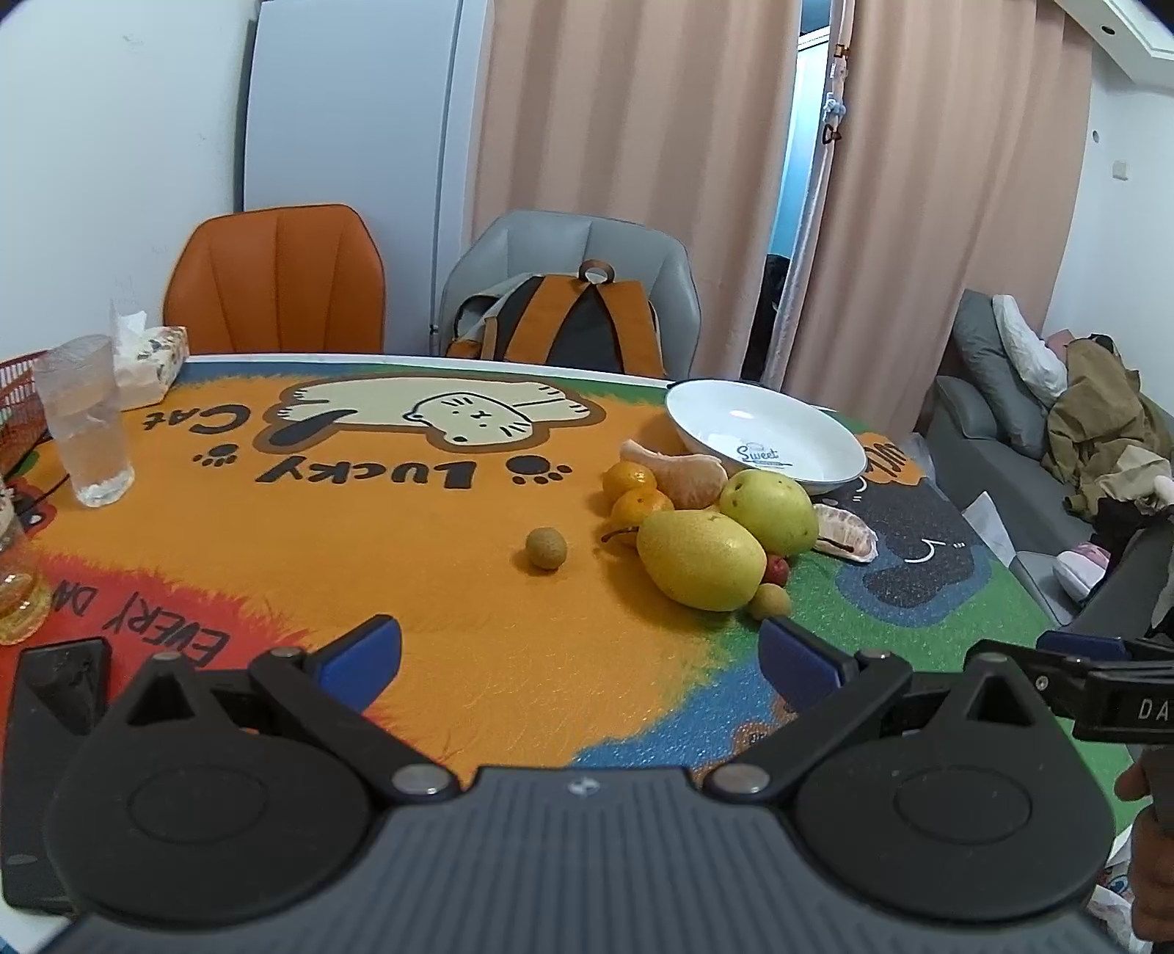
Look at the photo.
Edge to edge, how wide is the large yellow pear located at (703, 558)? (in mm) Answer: Approximately 80 millimeters.
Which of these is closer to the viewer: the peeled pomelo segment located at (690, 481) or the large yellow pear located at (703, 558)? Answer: The large yellow pear is in front.
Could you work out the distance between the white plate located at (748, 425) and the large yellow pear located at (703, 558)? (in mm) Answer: It comes to 300 millimeters.
